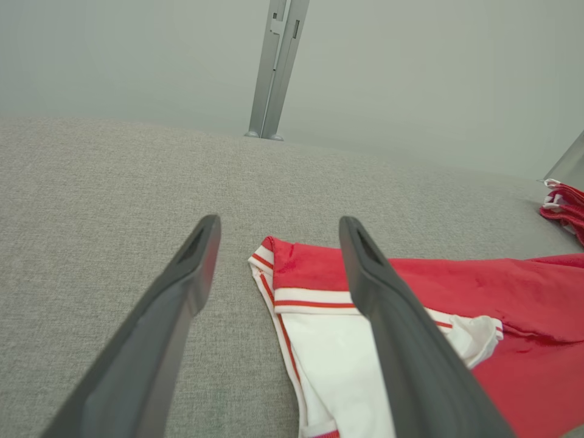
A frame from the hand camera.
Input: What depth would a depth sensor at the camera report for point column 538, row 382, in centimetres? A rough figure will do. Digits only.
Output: 23
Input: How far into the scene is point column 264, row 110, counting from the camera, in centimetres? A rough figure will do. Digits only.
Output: 71
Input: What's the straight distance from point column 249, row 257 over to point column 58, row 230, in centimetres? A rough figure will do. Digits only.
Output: 15
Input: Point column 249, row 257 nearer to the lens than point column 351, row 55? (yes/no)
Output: Yes
